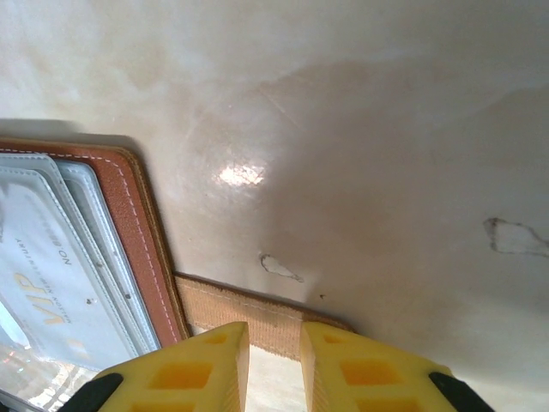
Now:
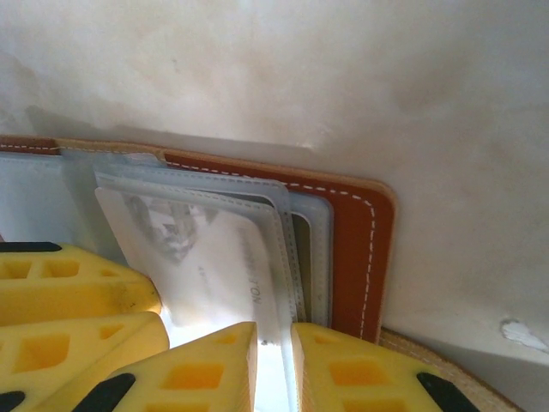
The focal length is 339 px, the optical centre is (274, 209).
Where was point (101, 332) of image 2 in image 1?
out of view
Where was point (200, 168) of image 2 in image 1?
[18, 150]
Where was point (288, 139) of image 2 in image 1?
[77, 119]
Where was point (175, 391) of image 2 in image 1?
on the gripper
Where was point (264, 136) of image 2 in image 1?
[61, 118]
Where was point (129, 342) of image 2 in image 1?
out of view
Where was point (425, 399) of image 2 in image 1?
on the gripper
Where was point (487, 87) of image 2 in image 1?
[179, 68]
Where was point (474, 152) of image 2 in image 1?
[191, 118]
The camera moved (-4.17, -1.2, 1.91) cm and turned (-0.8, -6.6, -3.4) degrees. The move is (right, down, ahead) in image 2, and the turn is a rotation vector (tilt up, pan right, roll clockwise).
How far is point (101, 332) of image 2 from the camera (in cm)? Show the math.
Same point in image 1: out of view, so can't triangulate
Estimated depth ≈ 8.5 cm
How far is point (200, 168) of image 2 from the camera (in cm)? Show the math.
Same point in image 1: (18, 150)
Lens distortion: small
Without the rotation = (18, 150) rotated by (0.8, 6.6, 3.4) degrees = (78, 137)
Shift in x = 78 - 200 = -122 px
Pixels from centre = 78 - 274 = -196 px
Depth = (focal length × move right - pixels from centre × move ahead) / shift = (339 × (-4.17) - (-196) × 1.91) / (-122) = (-1413.63 - (-374.36)) / (-122) = -1039.27 / (-122) = 8.5 cm
